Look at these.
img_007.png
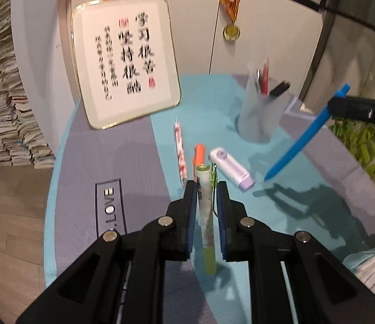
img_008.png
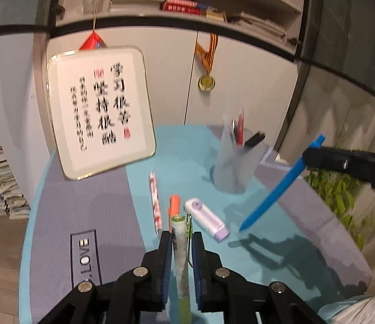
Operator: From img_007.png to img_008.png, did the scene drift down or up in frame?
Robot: Down
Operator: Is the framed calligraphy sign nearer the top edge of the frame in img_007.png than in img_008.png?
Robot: Yes
